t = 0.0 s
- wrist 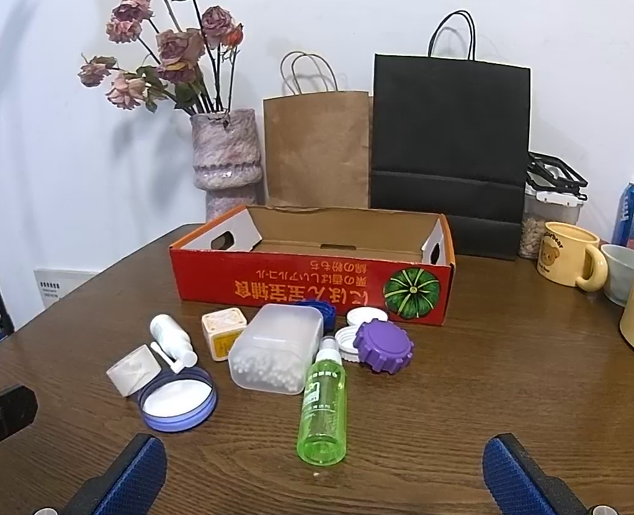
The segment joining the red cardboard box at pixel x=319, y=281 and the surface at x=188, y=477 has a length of 23.9 centimeters.
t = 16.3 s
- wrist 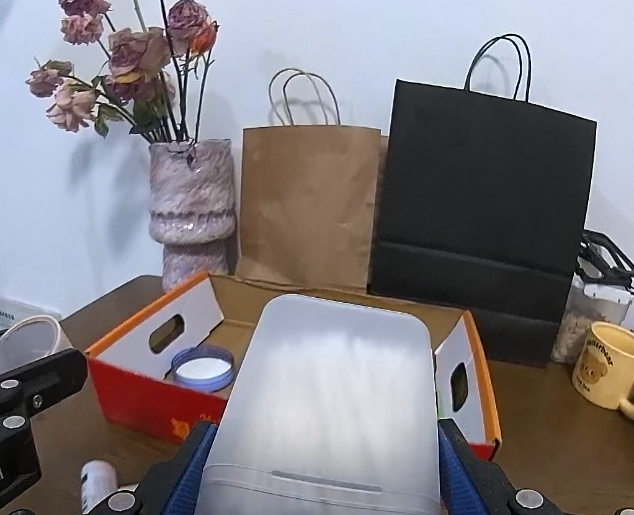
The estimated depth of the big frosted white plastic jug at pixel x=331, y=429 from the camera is 9.0 centimeters.
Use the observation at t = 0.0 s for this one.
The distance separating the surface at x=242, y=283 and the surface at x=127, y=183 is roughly 63.3 centimeters.
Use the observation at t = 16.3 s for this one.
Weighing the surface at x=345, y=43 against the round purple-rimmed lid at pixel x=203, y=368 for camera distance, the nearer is the round purple-rimmed lid at pixel x=203, y=368.
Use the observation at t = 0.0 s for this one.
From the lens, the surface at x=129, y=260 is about 62.0 centimeters away.
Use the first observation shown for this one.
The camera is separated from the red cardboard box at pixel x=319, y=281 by 39.9 centimeters.
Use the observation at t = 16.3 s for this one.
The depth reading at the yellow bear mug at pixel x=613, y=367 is 31.9 centimeters.
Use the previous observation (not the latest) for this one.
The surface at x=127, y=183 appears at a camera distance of 86.7 centimeters.
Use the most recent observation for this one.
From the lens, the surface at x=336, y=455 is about 8.4 centimeters away.
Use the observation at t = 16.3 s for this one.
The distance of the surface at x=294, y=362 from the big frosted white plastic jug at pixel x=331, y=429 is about 2.4 centimeters.
